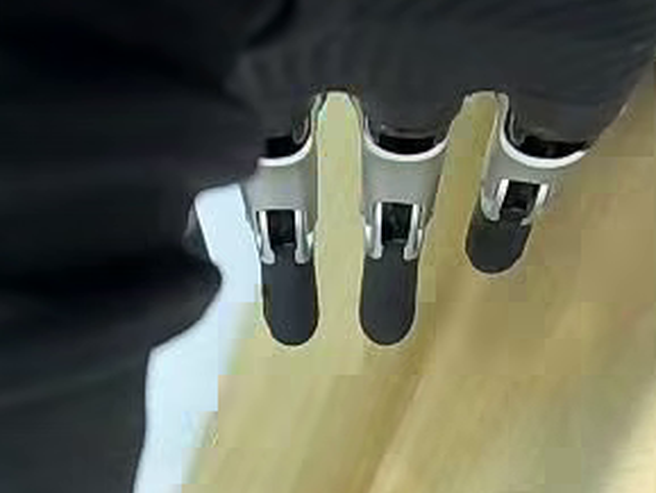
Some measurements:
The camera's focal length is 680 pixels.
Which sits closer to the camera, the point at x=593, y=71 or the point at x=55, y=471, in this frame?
The point at x=55, y=471, I think.
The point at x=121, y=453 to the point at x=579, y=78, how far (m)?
Close to 0.061 m.
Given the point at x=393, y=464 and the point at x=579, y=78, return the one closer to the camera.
I'd say the point at x=579, y=78.
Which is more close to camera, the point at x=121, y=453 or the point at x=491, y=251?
Should be the point at x=121, y=453.
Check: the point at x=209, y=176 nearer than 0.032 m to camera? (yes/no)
No
